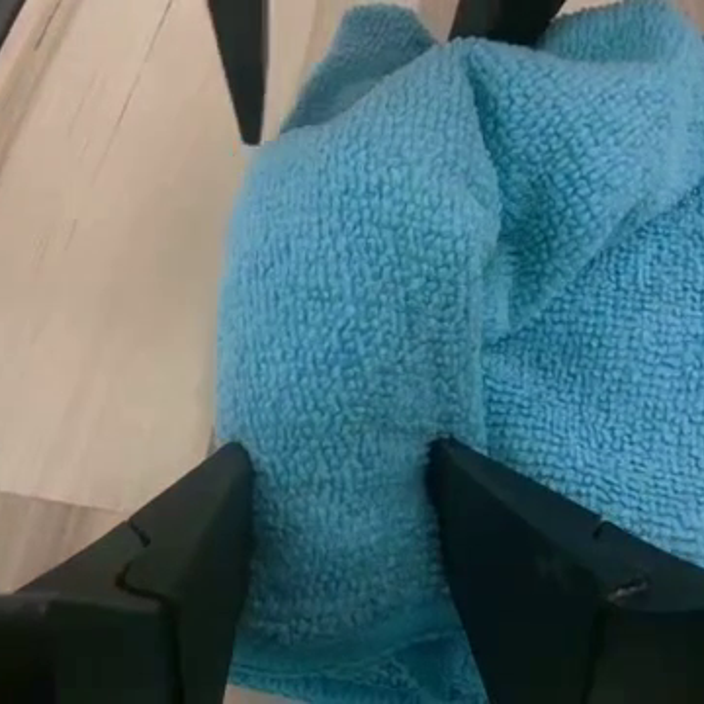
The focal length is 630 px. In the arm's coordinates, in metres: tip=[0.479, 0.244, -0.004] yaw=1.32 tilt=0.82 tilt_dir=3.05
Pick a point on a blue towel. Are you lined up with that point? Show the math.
Blue towel: pixel (546, 274)
Going straight down, the gripper lands at: (344, 460)
Gap right in the picture: about 0.040 m
Gap up in the picture: about 0.035 m
Picture right, in the arm's axes = (cos(yaw), sin(yaw)) = (cos(1.32), sin(1.32)) = (0.248, 0.969)
Picture up, in the arm's axes = (-sin(yaw), cos(yaw)) = (-0.969, 0.248)
Move = gap right * picture right + gap up * picture up = 0.040 * (0.248, 0.969) + 0.035 * (-0.969, 0.248) = (-0.024, 0.047) m
Target = tip + move = (0.479, 0.244) + (-0.024, 0.047) = (0.455, 0.291) m
Distance to move = sqrt((-0.024)^2 + 0.047^2) = 0.053 m
Lined up (within 0.02 m)? 0.053 >= 0.02, so no
